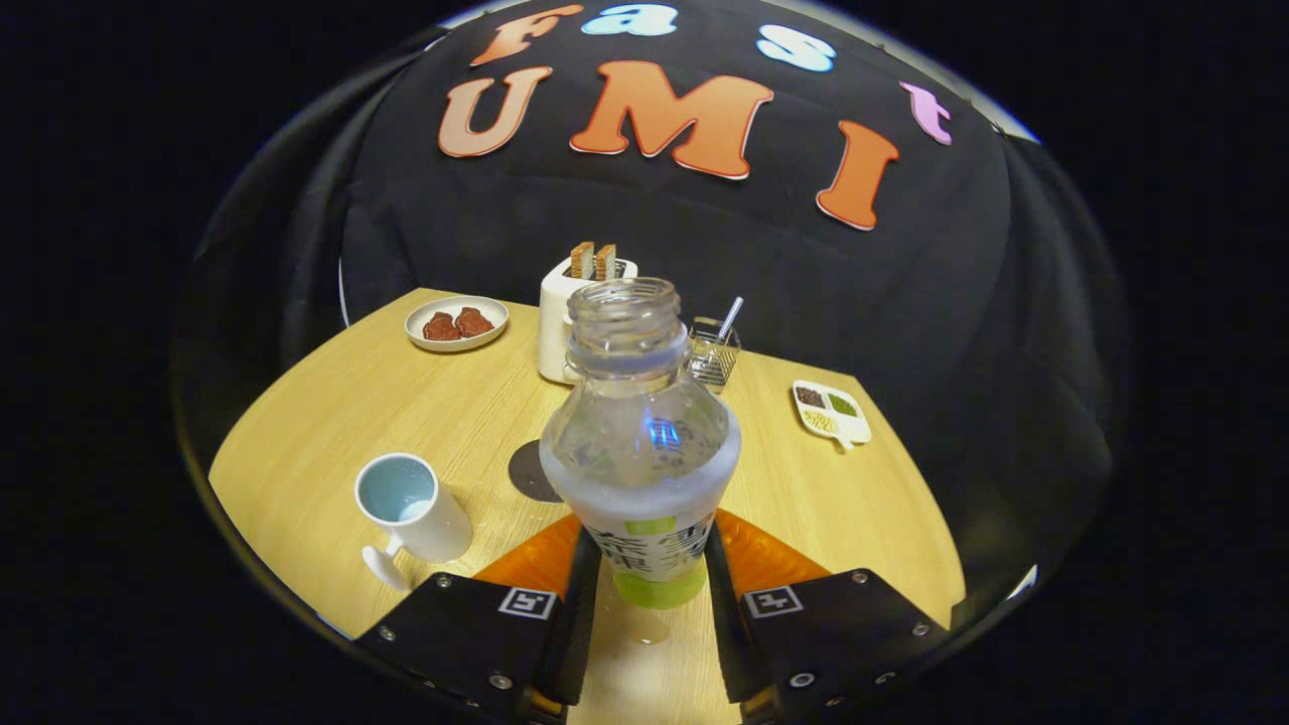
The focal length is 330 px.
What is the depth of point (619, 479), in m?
0.079
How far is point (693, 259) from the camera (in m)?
0.576
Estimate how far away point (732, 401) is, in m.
0.494
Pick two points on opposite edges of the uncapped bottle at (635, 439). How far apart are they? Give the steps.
Actual size ≈ 5.5 cm
Endpoints: (548, 421), (737, 461)
Apparent size = sqrt((737 - 548)^2 + (461 - 421)^2) = 193 px
